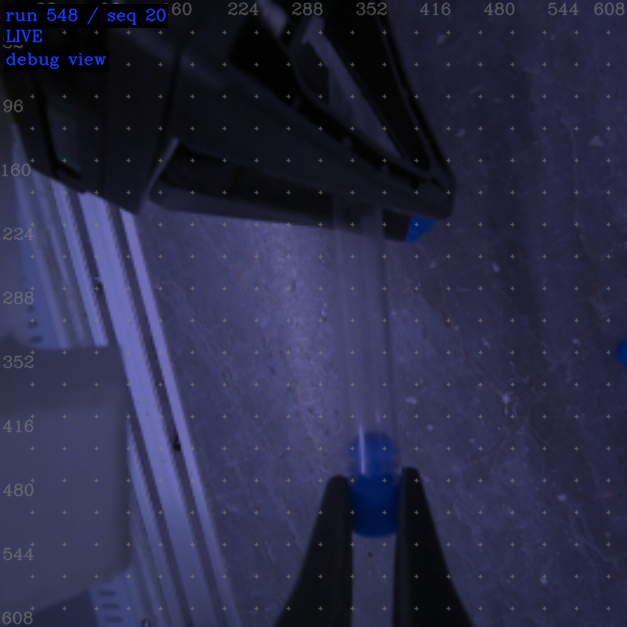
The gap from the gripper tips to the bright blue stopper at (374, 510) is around 1 centimetre.
